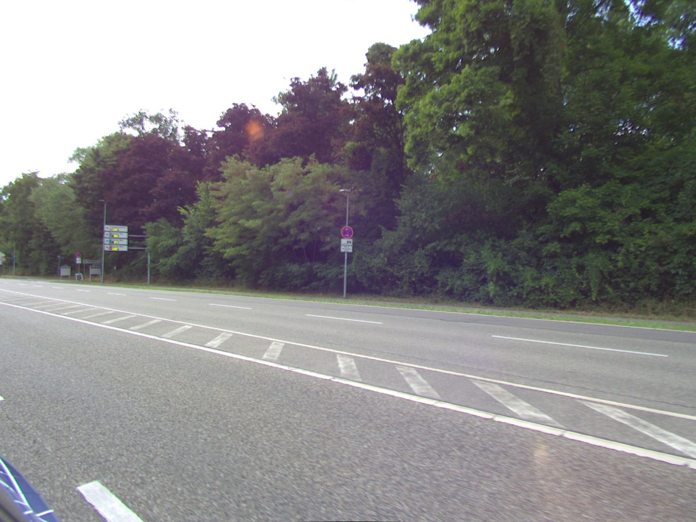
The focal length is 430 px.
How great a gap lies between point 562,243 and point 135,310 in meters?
15.7

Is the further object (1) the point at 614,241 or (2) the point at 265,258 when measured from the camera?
(2) the point at 265,258

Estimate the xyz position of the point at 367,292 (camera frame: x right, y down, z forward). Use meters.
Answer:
(1.20, 1.87, 26.75)

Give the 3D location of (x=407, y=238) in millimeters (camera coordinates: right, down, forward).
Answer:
(2810, -1028, 20437)

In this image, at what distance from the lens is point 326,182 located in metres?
22.7

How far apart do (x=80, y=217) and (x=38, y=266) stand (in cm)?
3550

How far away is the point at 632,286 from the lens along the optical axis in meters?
14.7

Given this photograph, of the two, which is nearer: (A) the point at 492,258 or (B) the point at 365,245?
(A) the point at 492,258

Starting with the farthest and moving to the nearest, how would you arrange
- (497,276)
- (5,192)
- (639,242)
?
(5,192) → (497,276) → (639,242)

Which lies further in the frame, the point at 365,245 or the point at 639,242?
the point at 365,245

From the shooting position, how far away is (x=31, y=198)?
61430mm

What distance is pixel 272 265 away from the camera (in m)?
27.3

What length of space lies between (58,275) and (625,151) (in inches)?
2935

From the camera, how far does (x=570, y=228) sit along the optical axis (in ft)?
50.5

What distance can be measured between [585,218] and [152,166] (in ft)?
134

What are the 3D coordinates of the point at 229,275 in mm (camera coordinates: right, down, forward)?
(-9316, 1101, 34233)

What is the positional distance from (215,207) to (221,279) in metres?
6.89

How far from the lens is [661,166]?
15612 millimetres

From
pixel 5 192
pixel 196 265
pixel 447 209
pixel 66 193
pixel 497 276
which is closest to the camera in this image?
pixel 497 276

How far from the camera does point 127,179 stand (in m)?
49.4

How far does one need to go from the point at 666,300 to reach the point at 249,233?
866 inches

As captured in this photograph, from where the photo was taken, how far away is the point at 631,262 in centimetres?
1451

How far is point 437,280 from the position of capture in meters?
20.6
